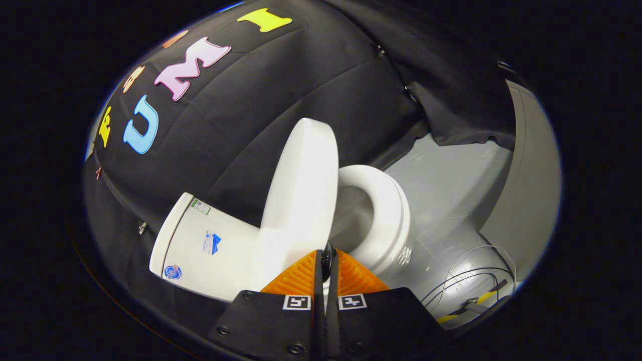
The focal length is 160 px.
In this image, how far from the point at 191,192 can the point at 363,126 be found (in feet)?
3.129

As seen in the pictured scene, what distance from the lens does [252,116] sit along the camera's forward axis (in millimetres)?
559

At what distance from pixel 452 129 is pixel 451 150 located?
0.148 meters

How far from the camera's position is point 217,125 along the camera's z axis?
1.725ft

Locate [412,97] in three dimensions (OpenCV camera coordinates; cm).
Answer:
(48.4, -57.4, 68.5)

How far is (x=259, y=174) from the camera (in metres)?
0.720

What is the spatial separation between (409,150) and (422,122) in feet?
0.768

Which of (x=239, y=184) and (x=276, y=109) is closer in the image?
(x=276, y=109)

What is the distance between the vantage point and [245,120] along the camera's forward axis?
21.97 inches

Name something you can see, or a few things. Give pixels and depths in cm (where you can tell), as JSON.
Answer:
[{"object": "toilet lid", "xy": [301, 185]}, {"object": "black cloth wall", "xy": [281, 85], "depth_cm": 51.5}, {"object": "tank", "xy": [206, 245], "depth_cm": 34.4}, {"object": "grey floor", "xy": [452, 190], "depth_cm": 55.6}, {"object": "bowl", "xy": [351, 220]}, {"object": "toilet seat", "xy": [385, 210]}]

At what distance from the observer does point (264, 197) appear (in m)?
0.800

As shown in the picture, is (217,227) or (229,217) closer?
(217,227)

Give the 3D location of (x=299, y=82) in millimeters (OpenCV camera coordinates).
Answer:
(-105, -483, 528)

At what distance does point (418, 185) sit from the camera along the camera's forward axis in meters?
0.688

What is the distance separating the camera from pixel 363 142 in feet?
2.553

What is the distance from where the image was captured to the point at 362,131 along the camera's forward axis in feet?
2.429

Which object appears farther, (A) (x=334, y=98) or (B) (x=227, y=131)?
(A) (x=334, y=98)

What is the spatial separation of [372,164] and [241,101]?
738 mm
